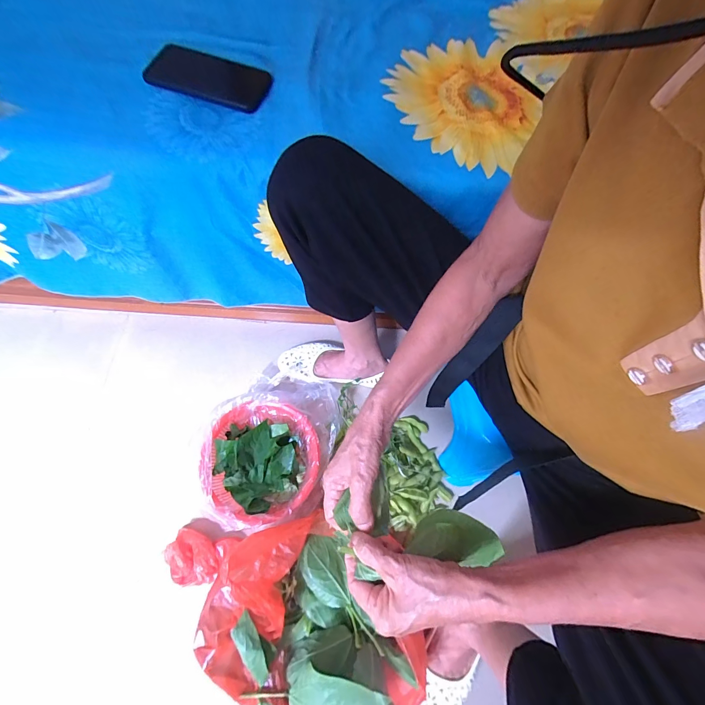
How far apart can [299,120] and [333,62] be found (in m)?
0.120

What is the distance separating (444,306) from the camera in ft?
1.171

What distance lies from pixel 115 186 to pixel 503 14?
638 mm

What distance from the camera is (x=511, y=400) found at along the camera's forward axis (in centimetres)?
39.4

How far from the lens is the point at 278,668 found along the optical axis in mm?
477

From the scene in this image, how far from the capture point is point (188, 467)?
0.711 m

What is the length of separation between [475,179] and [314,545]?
580 mm

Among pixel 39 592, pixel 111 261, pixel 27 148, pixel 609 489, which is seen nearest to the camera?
pixel 609 489

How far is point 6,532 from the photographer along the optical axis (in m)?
0.648

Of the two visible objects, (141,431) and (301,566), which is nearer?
(301,566)

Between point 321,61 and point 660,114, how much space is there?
456 millimetres

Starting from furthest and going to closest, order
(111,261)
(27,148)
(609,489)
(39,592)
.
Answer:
(39,592) → (111,261) → (27,148) → (609,489)

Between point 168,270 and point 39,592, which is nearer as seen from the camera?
point 168,270

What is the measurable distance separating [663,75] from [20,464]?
1015mm

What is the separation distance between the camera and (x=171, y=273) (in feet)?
1.866

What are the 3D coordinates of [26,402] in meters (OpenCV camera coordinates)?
(-0.654, 0.100, 0.680)

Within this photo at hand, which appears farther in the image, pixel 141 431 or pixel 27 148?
pixel 141 431

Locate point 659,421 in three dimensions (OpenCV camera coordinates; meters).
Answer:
(0.202, 0.045, 0.223)

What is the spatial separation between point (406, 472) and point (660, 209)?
19.79 inches

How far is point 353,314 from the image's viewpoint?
48.7cm

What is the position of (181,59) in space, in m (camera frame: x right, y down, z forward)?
(-0.234, -0.402, 0.465)

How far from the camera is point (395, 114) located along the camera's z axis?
451mm

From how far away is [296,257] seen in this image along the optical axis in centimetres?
41.2
